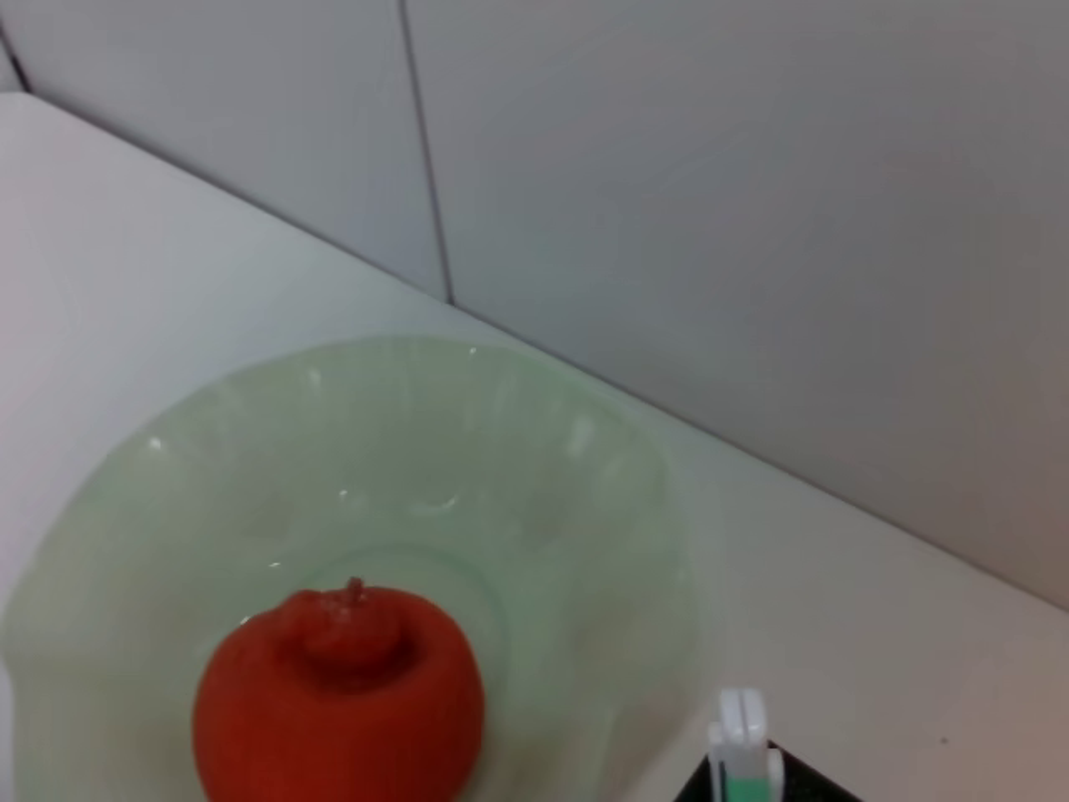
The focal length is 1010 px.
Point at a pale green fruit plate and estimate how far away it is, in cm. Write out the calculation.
Position in the image: (552, 487)
Opposite edges: (29, 568), (692, 568)
Size in the image = 692 - 29 = 663 px
True size ≈ 22.9 cm
Depth = focal length * true size / size in the image = 1010 * 22.9 / 663 = 34.9 cm
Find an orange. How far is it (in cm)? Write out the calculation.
Position in the image: (339, 702)
Opposite edges: (197, 690), (481, 690)
Size in the image = 481 - 197 = 284 px
True size ≈ 8.3 cm
Depth = focal length * true size / size in the image = 1010 * 8.3 / 284 = 29.5 cm
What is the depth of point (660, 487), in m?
0.40
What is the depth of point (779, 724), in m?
0.34
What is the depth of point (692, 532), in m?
0.39
